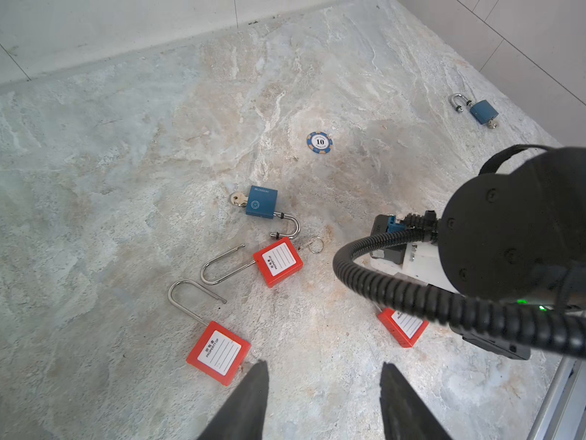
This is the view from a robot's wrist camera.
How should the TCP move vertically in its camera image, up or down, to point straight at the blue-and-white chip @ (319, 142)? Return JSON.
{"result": "up"}
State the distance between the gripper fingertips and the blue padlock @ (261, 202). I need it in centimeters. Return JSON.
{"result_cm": 24.5}
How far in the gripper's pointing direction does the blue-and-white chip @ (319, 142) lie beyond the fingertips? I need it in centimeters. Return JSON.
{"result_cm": 34.2}
